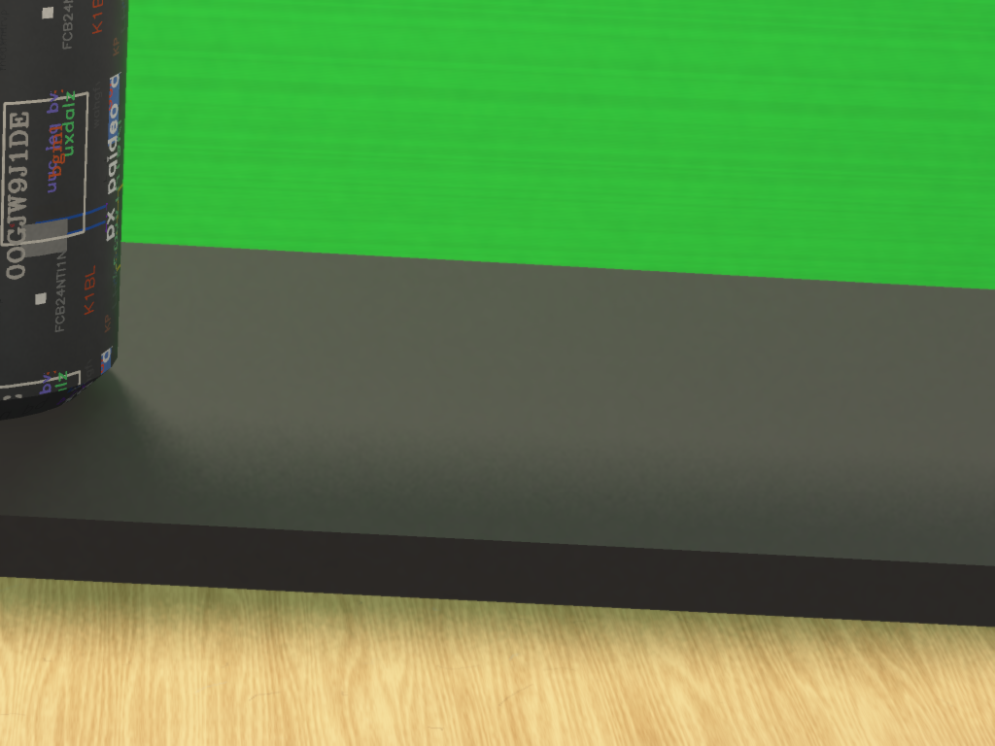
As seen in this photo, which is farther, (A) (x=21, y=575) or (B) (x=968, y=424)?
(B) (x=968, y=424)

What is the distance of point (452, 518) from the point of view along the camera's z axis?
60.2cm

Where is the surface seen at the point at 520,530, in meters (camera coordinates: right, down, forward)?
(0.004, 0.027, 0.598)

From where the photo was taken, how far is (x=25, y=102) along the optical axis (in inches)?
24.25

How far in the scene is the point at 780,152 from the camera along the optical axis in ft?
4.427

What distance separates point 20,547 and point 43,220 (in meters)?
0.067

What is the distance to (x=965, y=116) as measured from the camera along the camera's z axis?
1.352 meters

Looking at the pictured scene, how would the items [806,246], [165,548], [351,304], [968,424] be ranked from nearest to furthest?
[165,548] → [968,424] → [351,304] → [806,246]

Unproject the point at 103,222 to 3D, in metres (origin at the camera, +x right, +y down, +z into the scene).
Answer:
(-0.073, -0.028, 0.639)

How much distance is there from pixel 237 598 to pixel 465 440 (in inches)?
27.30

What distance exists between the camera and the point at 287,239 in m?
1.342

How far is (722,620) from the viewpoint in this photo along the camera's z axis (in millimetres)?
1338

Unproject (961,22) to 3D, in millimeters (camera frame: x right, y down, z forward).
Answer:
(180, -136, 1340)

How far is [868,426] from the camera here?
668 mm

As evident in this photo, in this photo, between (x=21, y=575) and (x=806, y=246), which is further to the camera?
(x=806, y=246)

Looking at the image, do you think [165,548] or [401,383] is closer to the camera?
[165,548]

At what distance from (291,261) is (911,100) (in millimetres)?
632

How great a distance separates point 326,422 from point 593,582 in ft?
0.255

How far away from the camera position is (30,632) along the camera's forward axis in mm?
1281

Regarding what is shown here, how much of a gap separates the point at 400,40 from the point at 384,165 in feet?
0.163

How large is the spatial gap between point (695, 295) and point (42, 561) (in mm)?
206

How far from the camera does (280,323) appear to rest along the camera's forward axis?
710 mm

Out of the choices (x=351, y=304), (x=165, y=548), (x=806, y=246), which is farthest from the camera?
(x=806, y=246)
